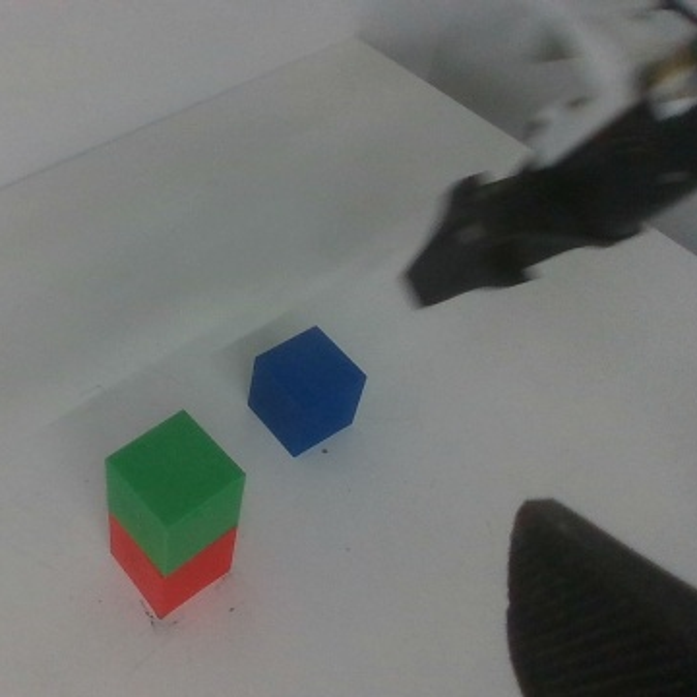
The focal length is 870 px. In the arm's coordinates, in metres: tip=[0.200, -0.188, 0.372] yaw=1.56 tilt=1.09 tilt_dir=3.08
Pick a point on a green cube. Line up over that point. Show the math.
Green cube: at (177, 477)
Spot straight below the gripper: below the picture
Error right in the picture: about -0.007 m
Error up in the picture: about 0.170 m
Picture right, in the arm's axes = (cos(yaw), sin(yaw)) = (cos(1.56), sin(1.56)) = (0.011, 1.000)
Picture up, in the arm's axes = (-sin(yaw), cos(yaw)) = (-1.000, 0.011)
Move = error right * picture right + error up * picture up = -0.007 * (0.011, 1.000) + 0.170 * (-1.000, 0.011) = (-0.170, -0.005) m
New position = tip + move = (0.200, -0.188) + (-0.170, -0.005) = (0.030, -0.193) m
Length of the move = sqrt((-0.170)^2 + (-0.005)^2) = 0.170 m
Lined up before the move (within 0.02 m)? 0.170 >= 0.02, so no
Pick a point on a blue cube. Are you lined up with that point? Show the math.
Blue cube: at (310, 380)
Spot straight below the gripper: below the picture
Error right in the picture: about 0.075 m
Error up in the picture: about 0.271 m
Picture right, in the arm's axes = (cos(yaw), sin(yaw)) = (cos(1.56), sin(1.56)) = (0.011, 1.000)
Picture up, in the arm's axes = (-sin(yaw), cos(yaw)) = (-1.000, 0.011)
Move = error right * picture right + error up * picture up = 0.075 * (0.011, 1.000) + 0.271 * (-1.000, 0.011) = (-0.270, 0.078) m
New position = tip + move = (0.200, -0.188) + (-0.270, 0.078) = (-0.070, -0.110) m
Length of the move = sqrt((-0.270)^2 + 0.078^2) = 0.281 m
Lined up (within 0.02 m)? 0.281 >= 0.02, so no
